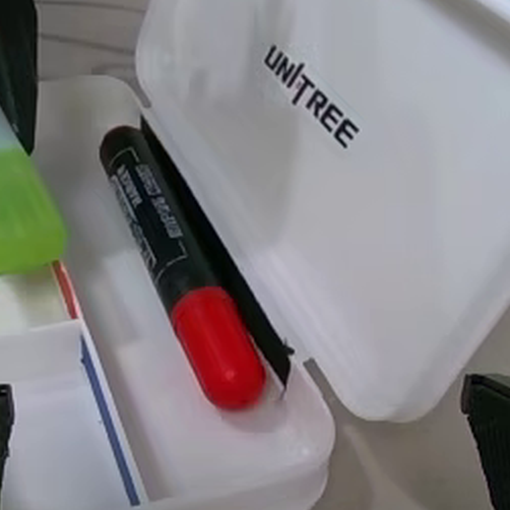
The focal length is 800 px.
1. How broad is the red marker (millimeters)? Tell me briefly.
Looks like 15 mm.
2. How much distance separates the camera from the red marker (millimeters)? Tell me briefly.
Approximately 194 mm.
